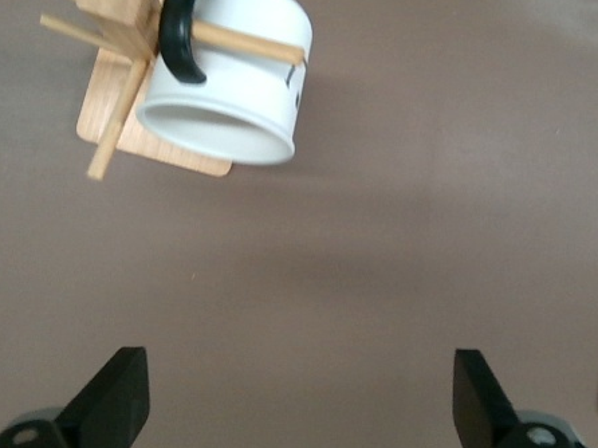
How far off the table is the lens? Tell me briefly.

It's 586 mm up.

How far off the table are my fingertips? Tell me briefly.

I'd estimate 428 mm.

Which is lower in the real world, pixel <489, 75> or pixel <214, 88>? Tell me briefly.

It's pixel <489, 75>.

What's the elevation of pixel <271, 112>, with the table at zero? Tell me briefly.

It's 299 mm up.

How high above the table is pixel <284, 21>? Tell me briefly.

It's 296 mm up.

